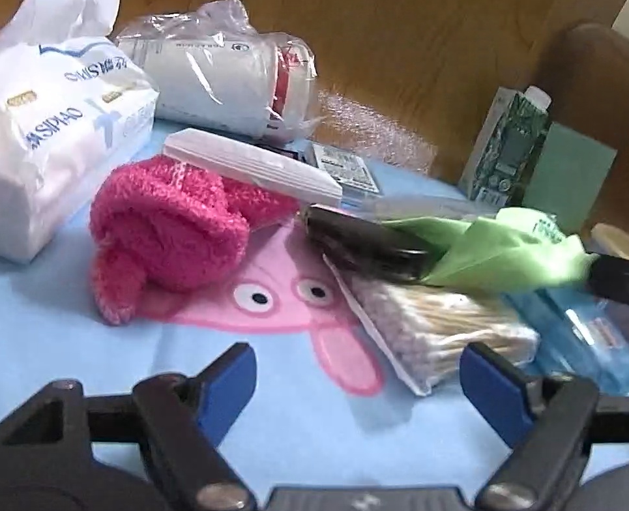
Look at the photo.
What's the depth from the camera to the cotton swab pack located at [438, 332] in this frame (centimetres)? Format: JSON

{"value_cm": 20.3}

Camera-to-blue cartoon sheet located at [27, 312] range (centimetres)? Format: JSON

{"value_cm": 16.1}

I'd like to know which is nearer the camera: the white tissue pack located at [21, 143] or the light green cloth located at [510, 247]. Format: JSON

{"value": "white tissue pack"}

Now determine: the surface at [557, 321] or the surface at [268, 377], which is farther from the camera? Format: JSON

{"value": "surface at [557, 321]"}

